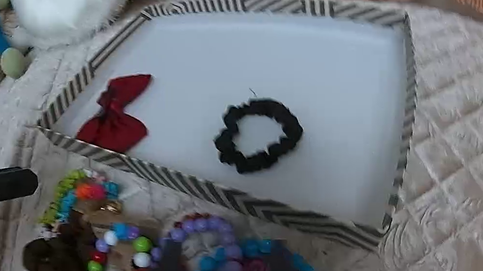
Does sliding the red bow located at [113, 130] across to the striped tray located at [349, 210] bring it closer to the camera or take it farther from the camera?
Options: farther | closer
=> closer
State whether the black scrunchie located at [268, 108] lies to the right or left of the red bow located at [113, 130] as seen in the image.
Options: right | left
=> right
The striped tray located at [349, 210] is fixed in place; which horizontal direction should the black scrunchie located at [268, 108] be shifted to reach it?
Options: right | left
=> right
